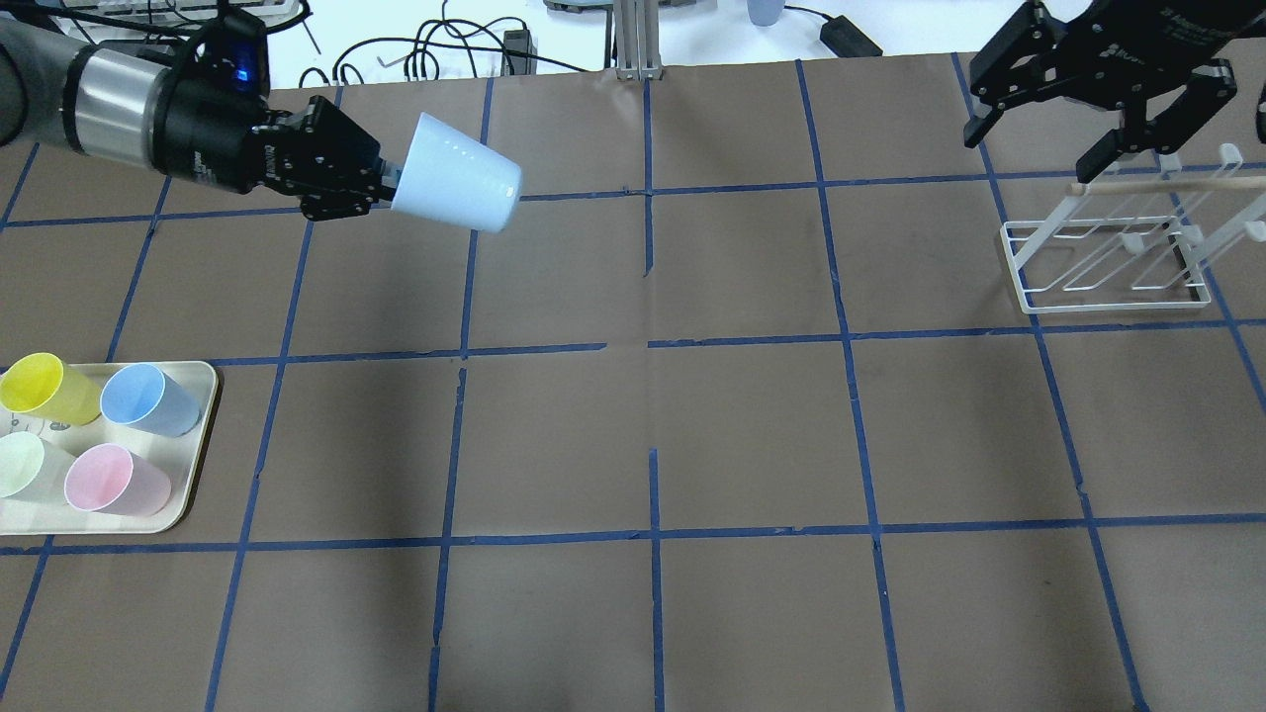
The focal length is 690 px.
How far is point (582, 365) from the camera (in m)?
0.875
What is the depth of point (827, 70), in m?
1.051
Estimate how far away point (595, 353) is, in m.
0.886
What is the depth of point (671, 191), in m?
0.981
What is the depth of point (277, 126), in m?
0.483
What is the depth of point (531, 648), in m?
0.742
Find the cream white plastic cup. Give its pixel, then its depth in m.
(34, 468), 0.782 m
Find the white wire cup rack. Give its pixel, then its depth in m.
(1108, 259), 0.881 m
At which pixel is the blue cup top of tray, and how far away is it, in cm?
(136, 394), 84.6 cm
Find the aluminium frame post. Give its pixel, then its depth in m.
(637, 47), 1.008 m
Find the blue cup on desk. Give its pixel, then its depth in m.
(761, 12), 1.187 m
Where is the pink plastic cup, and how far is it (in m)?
(100, 477), 0.805 m
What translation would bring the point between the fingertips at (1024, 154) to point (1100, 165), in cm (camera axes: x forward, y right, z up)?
-2.0, 4.4, -1.4
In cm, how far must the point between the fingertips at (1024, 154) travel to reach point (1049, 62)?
7.3
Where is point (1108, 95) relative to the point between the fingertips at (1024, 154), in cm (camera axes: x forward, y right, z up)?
-7.0, 1.6, 1.8
